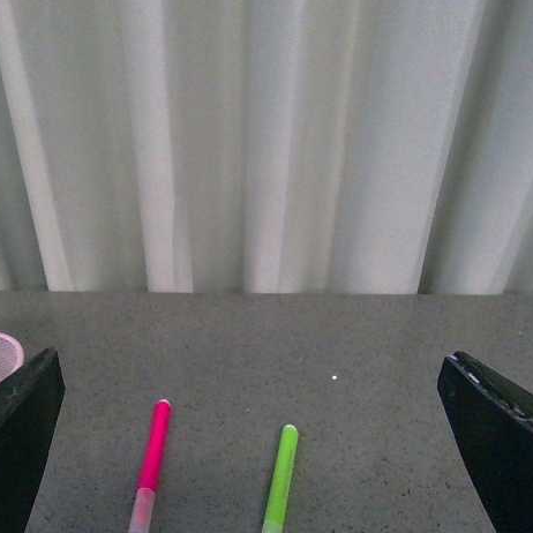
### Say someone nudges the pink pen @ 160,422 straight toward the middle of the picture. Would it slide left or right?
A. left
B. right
B

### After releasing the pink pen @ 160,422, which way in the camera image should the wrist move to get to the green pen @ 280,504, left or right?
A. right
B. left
A

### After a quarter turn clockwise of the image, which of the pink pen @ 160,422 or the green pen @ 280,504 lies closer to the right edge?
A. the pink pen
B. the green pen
A

